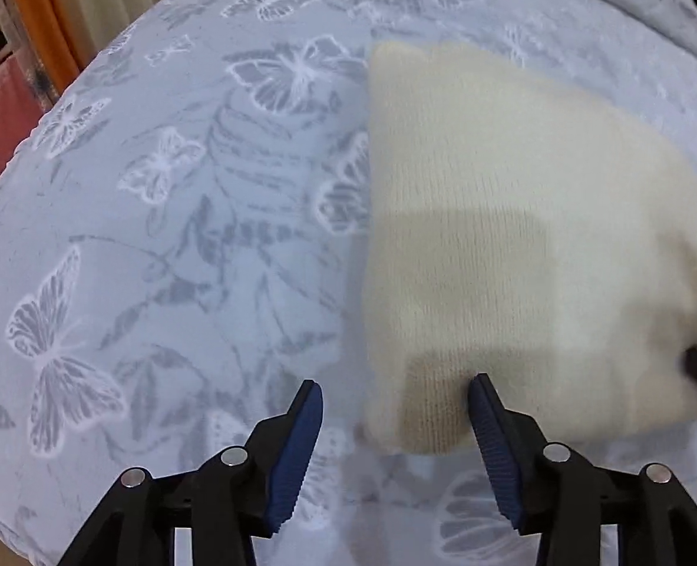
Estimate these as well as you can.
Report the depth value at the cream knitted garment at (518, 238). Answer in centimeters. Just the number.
13.4
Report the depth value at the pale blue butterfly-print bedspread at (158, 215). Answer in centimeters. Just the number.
21.3
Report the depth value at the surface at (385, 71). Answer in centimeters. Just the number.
19.5
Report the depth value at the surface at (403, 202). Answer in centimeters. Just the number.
14.6
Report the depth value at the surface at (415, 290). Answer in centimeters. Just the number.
13.1
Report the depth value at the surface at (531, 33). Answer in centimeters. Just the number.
36.0
